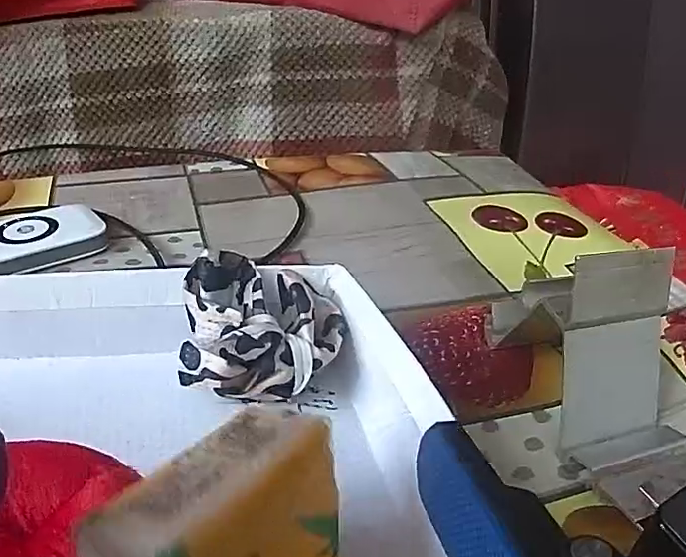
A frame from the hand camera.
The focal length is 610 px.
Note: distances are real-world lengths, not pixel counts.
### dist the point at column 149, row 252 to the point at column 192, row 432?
0.162 metres

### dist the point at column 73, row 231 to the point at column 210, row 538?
0.277 metres

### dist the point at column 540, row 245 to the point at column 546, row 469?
0.190 metres

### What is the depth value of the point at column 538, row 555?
0.077 metres

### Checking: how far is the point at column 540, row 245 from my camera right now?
0.383 metres

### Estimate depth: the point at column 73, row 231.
0.331 metres

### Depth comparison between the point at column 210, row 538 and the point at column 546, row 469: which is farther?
the point at column 546, row 469

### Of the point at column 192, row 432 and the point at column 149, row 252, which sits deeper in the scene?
the point at column 149, row 252

